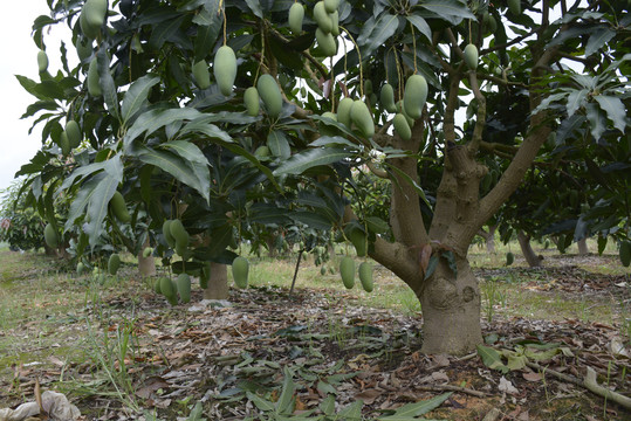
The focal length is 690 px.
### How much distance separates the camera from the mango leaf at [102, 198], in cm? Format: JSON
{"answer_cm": 151.6}

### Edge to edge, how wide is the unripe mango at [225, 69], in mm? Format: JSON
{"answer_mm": 59}

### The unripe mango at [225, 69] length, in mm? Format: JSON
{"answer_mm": 130}

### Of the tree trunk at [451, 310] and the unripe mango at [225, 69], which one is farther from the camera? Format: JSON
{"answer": "tree trunk"}

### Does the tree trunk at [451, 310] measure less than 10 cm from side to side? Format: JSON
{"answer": false}

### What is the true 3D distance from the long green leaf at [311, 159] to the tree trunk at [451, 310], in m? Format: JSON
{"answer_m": 1.147}

